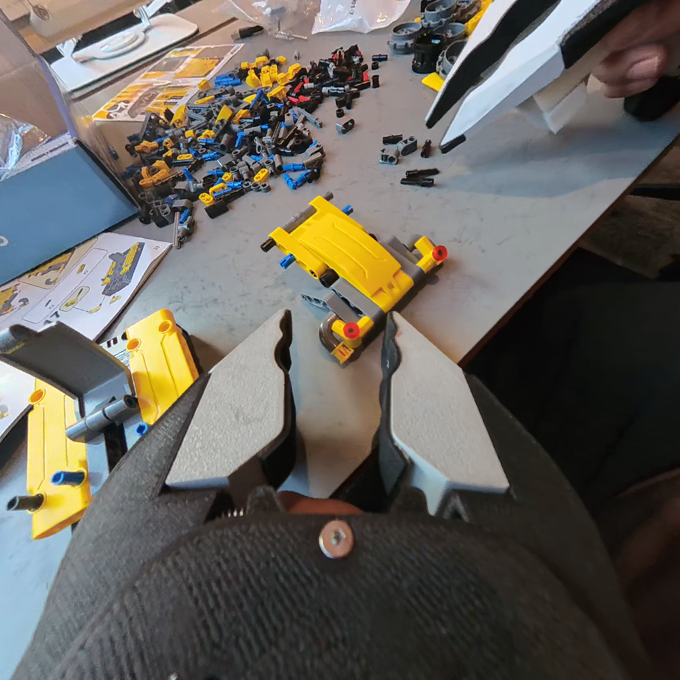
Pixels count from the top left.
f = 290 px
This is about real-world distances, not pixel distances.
Point (253, 258) is how far from point (445, 537)? A rough figure will do. Use a full sentence.
Measured in 3D, the distance from point (445, 537) to point (253, 258) is 0.19 m.
Tell me if point (430, 218) is nearer to the camera than 0.1 m.
no
I'd like the distance from the camera to point (255, 4). A rough figure will do. Use a full sentence.
Point (255, 4) lies at roughly 0.33 m from the camera.
Say the depth of point (435, 171). A rough figure will do. Use a full sentence.
The range from the camera to point (435, 171) is 0.21 m.
Is point (445, 537) more than 0.02 m from where the picture was taken?
yes
What distance is point (17, 603) from the camera at? A rough figure will do. Use a full sentence.
From the lens, point (17, 603) is about 0.12 m away.
How far does the camera sit from point (253, 258)? A rough figure will do. Use a full sentence.
From the look of it, point (253, 258) is 0.20 m from the camera.
